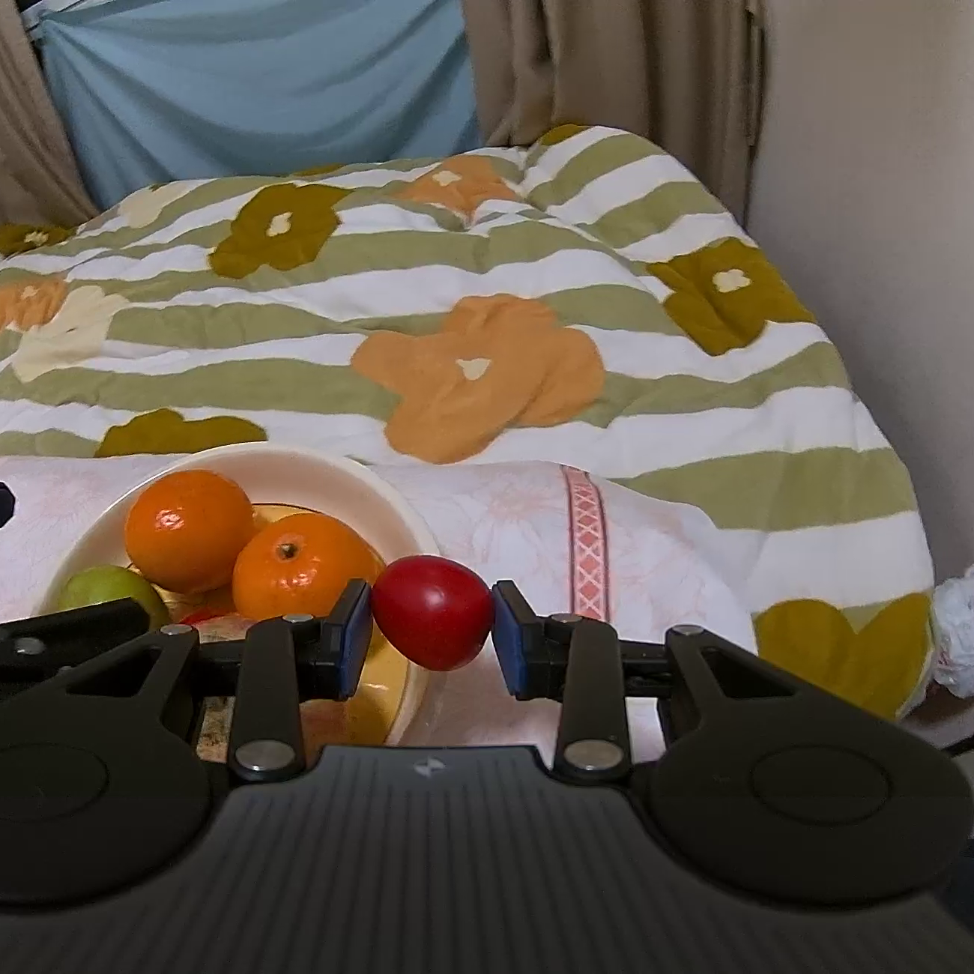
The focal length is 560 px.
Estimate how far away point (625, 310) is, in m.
0.61
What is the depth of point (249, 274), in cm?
79.2
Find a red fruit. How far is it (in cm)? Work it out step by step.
Position in the image: (433, 622)
Opposite edges: (374, 585), (487, 636)
Size in pixels = √((487 - 374)² + (636 - 585)²) = 124 px
Actual size ≈ 3.0 cm
Distance from the camera = focal length · actual size / size in pixels = 560 · 3.0 / 124 = 13.5 cm
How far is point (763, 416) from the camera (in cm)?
46.9
